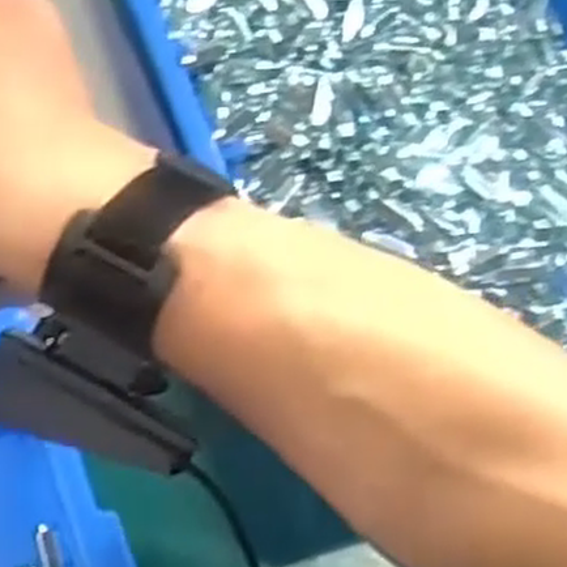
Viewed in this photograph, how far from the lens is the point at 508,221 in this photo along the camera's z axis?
18.95 inches

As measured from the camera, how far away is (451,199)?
1.539ft

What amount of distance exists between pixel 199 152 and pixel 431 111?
0.113m

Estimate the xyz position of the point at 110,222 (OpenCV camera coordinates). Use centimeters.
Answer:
(-4.9, -1.7, 28.5)

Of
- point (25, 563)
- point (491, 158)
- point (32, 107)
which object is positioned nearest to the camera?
point (32, 107)

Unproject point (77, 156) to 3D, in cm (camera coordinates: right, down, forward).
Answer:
(-6.0, -3.8, 29.8)

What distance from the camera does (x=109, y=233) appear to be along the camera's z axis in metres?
0.284

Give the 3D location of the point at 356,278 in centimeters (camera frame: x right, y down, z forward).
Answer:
(2.1, -0.1, 29.3)

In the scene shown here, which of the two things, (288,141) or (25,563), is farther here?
(288,141)

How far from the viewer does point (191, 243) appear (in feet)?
0.939

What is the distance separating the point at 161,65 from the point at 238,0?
0.056m

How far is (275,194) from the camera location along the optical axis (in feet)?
1.555

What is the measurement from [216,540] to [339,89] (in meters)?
0.216

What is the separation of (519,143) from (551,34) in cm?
9.2

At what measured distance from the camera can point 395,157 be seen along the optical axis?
47.3cm

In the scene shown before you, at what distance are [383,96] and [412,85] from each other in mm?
16

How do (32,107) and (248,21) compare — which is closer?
(32,107)

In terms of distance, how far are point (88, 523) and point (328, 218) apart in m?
0.178

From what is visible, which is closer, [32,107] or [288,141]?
[32,107]

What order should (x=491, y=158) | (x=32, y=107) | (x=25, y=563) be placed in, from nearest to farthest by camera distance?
(x=32, y=107)
(x=25, y=563)
(x=491, y=158)

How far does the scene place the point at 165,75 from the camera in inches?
19.50

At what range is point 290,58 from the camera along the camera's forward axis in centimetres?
50.0

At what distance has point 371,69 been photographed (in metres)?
0.488
